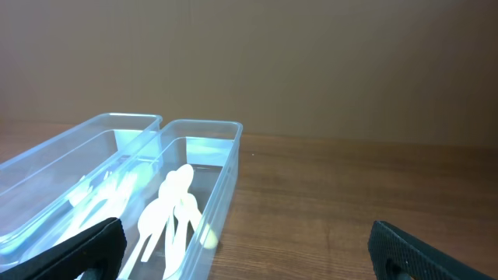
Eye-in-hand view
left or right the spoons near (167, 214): left
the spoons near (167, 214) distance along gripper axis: 209 mm
